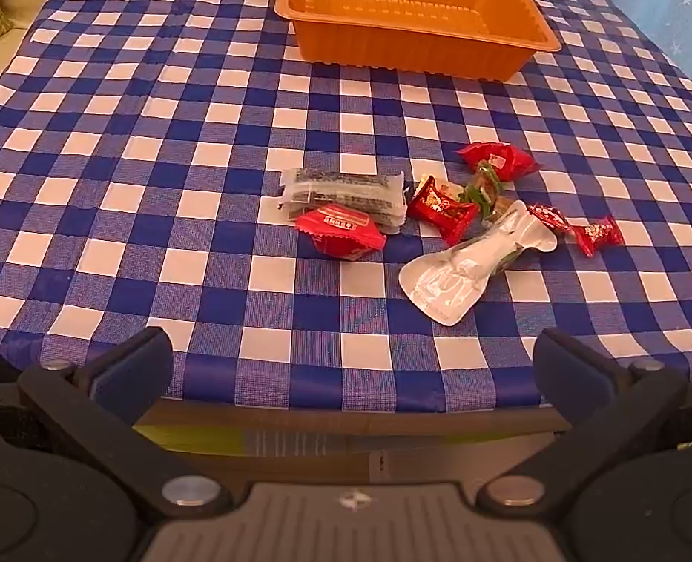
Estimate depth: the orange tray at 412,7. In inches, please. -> 23.6
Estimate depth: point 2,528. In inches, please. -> 2.0
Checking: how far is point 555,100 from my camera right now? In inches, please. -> 20.4
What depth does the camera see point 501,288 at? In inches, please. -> 14.1
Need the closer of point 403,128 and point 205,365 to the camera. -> point 205,365
